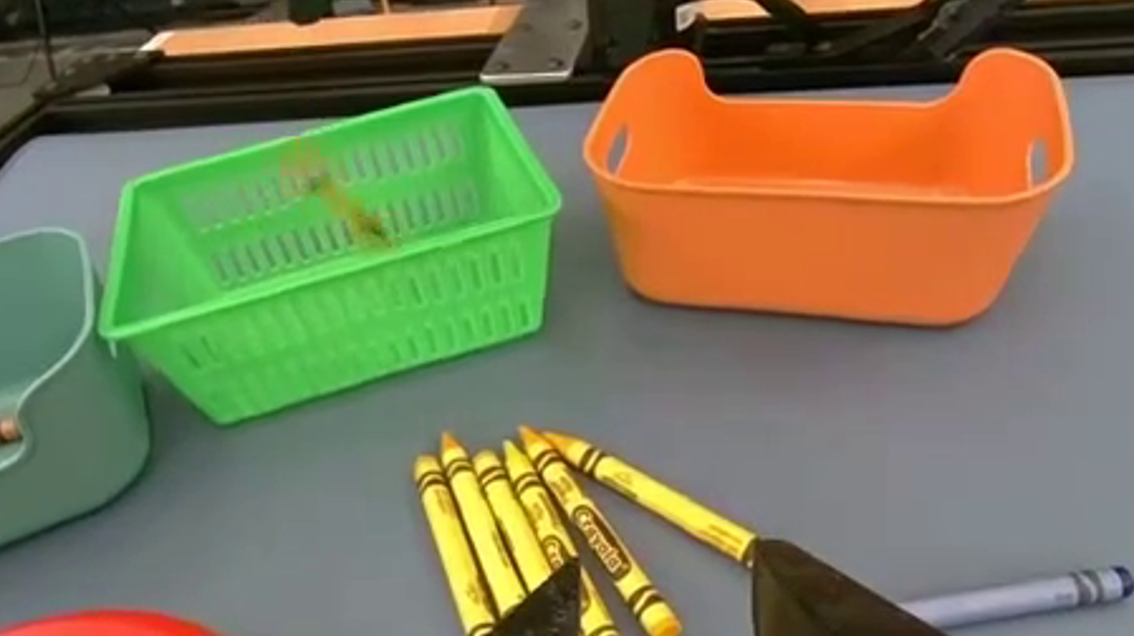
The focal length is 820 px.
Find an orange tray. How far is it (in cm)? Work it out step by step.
Position in the image: (847, 210)
Endpoints: (600, 189), (1057, 186)
Apparent size = √((1057 - 600)² + (189 - 186)²) = 457 px
Physical size ≈ 14.1 cm
Distance = focal length × physical size / apparent size = 820 × 14.1 / 457 = 25.3 cm
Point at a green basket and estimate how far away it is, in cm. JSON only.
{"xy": [274, 311], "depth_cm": 26.1}
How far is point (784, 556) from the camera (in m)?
0.101
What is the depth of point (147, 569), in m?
0.257
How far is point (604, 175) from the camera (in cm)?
28.1
